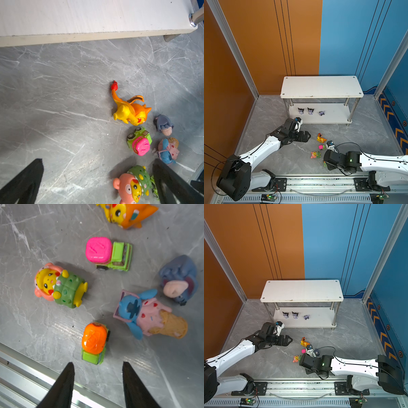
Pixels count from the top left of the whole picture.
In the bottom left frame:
real length of the pink-topped green car located at x=108, y=254: 5.4 centimeters.
the pink-topped green car located at x=108, y=254 span across: 3.4 centimeters.
the cone located at x=147, y=313 distance from viewpoint: 11.3 centimeters.
